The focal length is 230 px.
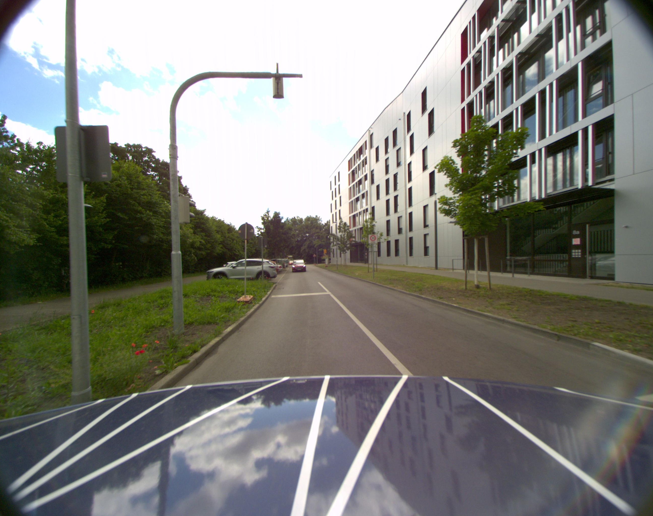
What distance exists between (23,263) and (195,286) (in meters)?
5.91

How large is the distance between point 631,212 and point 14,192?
2071cm

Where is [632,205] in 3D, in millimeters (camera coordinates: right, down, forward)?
(10653, -1801, 7932)

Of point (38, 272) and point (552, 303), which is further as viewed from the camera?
point (38, 272)

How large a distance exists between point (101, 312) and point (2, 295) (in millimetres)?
5524

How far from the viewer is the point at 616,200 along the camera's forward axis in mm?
8367

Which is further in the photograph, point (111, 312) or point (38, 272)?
point (38, 272)

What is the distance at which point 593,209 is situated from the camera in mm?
10658

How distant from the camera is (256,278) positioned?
15.3 meters

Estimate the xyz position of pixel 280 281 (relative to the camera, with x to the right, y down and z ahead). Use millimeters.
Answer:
(-3532, 1862, 17839)

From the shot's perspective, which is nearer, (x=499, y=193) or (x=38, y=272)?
(x=499, y=193)

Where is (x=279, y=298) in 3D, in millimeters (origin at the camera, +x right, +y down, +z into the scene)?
(-2075, 1813, 10152)

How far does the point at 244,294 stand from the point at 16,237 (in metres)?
6.86

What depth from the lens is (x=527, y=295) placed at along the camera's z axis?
7.20 metres

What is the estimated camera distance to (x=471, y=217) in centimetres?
763

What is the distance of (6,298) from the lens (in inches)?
353

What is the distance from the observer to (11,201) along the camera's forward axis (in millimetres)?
7760

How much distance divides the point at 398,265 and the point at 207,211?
23.0 m

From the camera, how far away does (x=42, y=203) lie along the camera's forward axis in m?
9.70

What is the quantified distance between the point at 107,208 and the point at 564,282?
24.2m

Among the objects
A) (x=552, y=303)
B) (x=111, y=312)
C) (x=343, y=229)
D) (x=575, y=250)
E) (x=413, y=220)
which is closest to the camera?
(x=552, y=303)

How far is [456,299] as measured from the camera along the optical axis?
302 inches

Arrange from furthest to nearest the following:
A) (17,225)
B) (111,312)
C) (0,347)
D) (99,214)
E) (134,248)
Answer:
(134,248) → (99,214) → (17,225) → (111,312) → (0,347)
